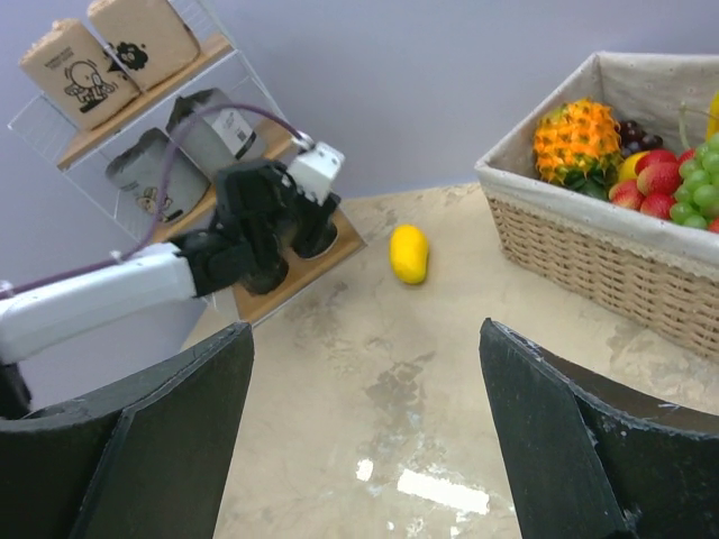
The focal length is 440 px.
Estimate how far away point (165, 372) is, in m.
0.098
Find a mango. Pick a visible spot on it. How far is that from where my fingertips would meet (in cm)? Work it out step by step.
Where the fingertips would meet: at (364, 329), depth: about 14.9 cm
Mango: at (408, 241), depth: about 72.7 cm
Ahead = object depth - fingertip depth = 72.7 - 14.9 = 57.8 cm
Right of the fingertips: about 6.7 cm
Down from the fingertips: about -7.4 cm
Straight-line distance = sqrt(ahead^2 + right^2 + down^2) = sqrt(57.8^2 + 6.7^2 + (-7.4)^2) = 58.7 cm
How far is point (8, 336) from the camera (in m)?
0.383
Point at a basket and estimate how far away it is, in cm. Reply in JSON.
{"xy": [647, 268], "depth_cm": 44.4}
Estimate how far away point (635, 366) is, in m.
0.496
